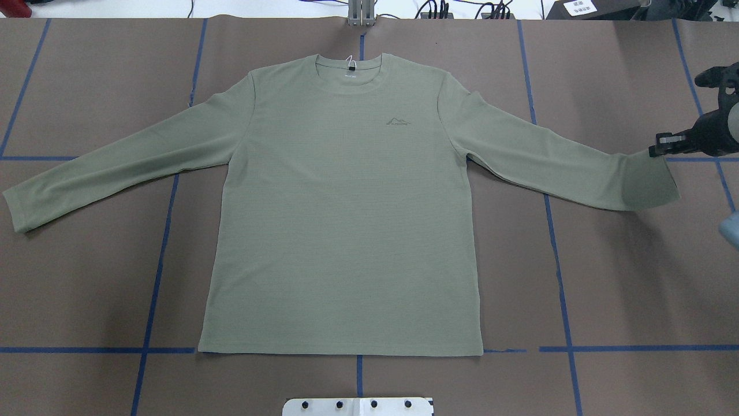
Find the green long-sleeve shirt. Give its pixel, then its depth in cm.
(344, 223), 84.5 cm
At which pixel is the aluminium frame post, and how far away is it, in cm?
(361, 13), 99.1 cm
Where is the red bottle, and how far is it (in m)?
(11, 8), 1.118 m
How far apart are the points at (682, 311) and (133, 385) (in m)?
1.048
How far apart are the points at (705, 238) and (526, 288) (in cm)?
40.3
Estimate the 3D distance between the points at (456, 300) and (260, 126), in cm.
57.2
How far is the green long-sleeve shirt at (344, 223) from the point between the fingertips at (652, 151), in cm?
62.5
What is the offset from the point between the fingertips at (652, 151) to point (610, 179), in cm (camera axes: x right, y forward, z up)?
-2.7, 9.3, -5.0
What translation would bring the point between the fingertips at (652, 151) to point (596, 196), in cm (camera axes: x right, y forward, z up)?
-6.9, 7.5, -8.6
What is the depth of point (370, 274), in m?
0.805
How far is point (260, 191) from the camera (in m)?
0.865
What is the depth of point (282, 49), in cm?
100.5
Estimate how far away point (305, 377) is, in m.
0.738
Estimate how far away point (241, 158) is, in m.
0.879
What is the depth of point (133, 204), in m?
0.857
